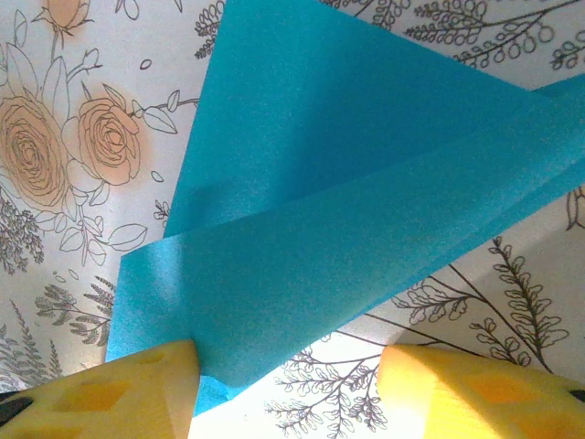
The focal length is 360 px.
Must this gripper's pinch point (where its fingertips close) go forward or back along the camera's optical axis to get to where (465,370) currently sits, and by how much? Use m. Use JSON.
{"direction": "back", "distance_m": 0.022}

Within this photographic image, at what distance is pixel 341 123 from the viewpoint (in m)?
0.072

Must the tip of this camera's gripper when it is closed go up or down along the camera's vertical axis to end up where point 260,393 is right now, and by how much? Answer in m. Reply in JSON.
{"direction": "down", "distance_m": 0.020}

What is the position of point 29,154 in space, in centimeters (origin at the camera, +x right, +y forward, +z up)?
(-9.5, 12.6, 2.3)

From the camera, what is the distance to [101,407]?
0.067m

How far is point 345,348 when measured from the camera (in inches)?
3.67

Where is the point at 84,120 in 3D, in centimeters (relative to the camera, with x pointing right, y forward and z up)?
(-6.5, 10.9, 3.0)

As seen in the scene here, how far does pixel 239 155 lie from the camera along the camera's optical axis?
84 mm

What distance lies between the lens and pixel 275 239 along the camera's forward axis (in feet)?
0.274

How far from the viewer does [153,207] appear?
10.7 centimetres

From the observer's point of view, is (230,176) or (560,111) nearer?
(560,111)

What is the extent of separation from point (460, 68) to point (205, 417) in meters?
0.134

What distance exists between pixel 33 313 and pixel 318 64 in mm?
169

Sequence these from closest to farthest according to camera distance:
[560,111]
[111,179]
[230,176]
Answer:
1. [560,111]
2. [230,176]
3. [111,179]

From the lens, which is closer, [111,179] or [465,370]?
[465,370]

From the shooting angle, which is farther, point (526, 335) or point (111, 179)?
point (111, 179)

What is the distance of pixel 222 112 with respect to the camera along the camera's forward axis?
84 mm

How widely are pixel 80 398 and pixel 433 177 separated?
0.078 m

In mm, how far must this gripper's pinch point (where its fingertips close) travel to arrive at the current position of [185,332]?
34

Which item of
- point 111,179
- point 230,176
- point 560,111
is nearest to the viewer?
point 560,111

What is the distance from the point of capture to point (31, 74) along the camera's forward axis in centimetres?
11.2

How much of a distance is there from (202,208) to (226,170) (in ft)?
0.044

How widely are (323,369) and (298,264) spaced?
3.6cm

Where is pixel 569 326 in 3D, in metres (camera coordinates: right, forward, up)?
(0.054, 0.069, -0.021)

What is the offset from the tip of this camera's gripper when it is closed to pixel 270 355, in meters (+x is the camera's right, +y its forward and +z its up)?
(-0.008, 0.001, 0.000)

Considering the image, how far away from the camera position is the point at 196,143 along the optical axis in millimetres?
90
